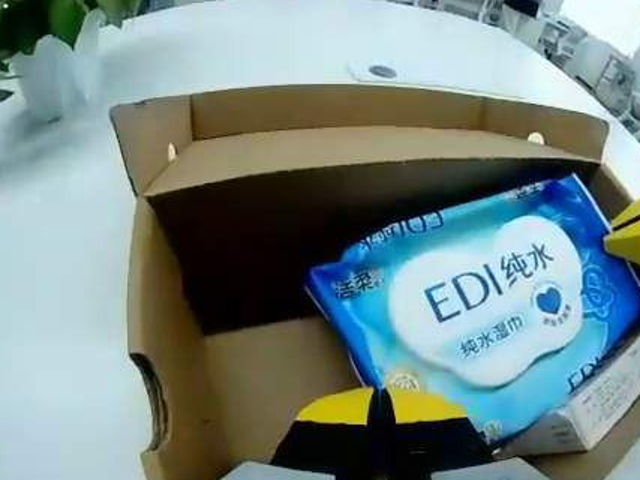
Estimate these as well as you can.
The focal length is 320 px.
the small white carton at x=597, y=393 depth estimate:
4 in
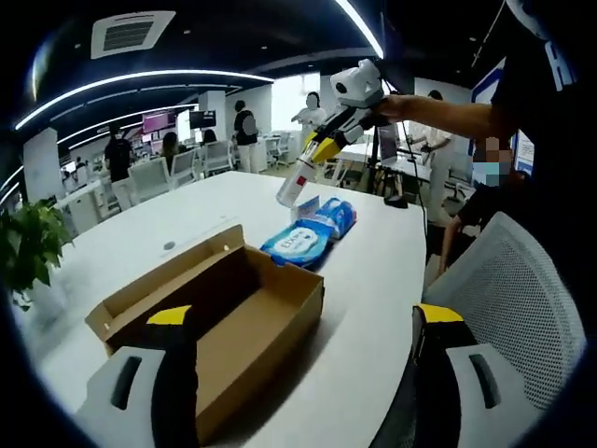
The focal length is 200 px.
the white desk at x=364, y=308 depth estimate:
12 in
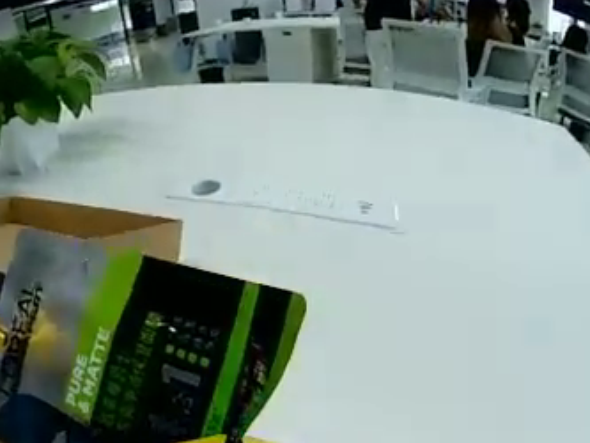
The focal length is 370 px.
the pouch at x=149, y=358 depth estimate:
5 in
